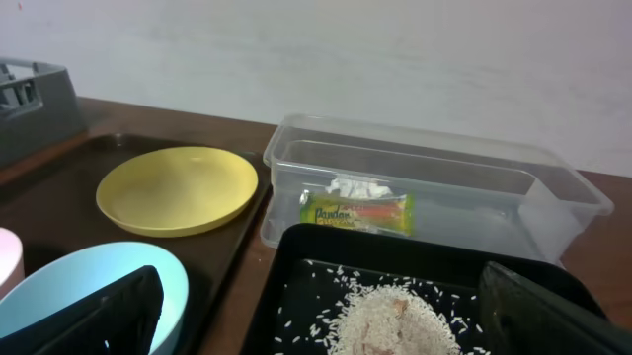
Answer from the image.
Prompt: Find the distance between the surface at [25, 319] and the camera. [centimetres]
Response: About 21.4 centimetres from the camera.

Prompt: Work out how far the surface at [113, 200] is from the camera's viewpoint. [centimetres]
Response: Somewhere near 36.9 centimetres.

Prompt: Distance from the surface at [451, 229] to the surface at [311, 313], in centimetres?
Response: Just about 20.1 centimetres.

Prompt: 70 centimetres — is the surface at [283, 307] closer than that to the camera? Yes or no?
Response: yes

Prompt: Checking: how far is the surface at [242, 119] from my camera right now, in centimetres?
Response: That's 63.2 centimetres.

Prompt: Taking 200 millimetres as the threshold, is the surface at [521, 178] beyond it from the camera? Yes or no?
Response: yes

